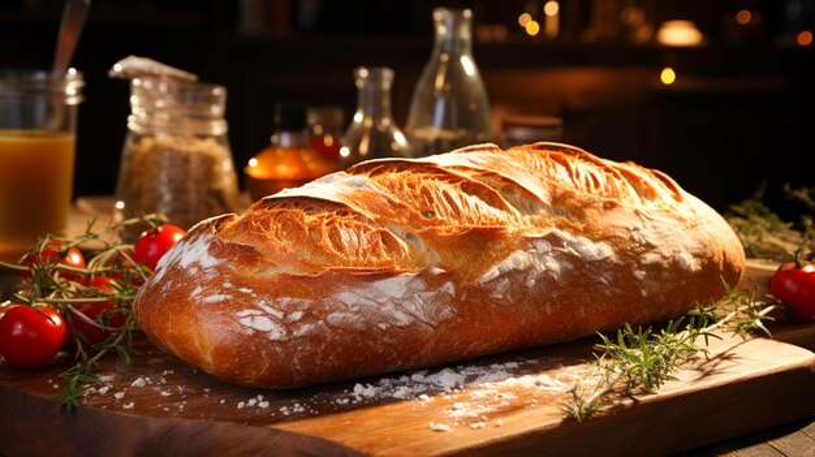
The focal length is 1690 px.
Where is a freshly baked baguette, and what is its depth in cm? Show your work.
Location: (436, 263)
Opposite edges: (134, 305), (728, 227)
Size in the image = √((728 − 134)² + (305 − 227)²) = 599 px
Real size ≈ 26.7 cm
Depth = focal length × real size / size in the image = 1690 × 26.7 / 599 = 75.3 cm
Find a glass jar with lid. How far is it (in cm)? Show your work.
Location: (176, 152)
Opposite edges: (176, 77), (176, 224)
Size in the image = 224 − 77 = 147 px
Real size ≈ 8.4 cm
Depth = focal length × real size / size in the image = 1690 × 8.4 / 147 = 96.6 cm
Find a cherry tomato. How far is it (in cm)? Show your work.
Location: (95, 315)
Opposite edges: (69, 343), (113, 281)
Size in the image = √((113 − 69)² + (343 − 281)²) = 76 px
Real size ≈ 3.5 cm
Depth = focal length × real size / size in the image = 1690 × 3.5 / 76 = 77.8 cm
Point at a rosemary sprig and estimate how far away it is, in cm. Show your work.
Location: (660, 352)
Opposite edges: (561, 406), (770, 302)
Size in the image = √((770 − 561)² + (406 − 302)²) = 233 px
Real size ≈ 10.2 cm
Depth = focal length × real size / size in the image = 1690 × 10.2 / 233 = 74.0 cm
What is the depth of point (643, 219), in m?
0.819
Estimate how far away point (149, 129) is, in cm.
96.8
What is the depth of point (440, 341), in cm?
73.7
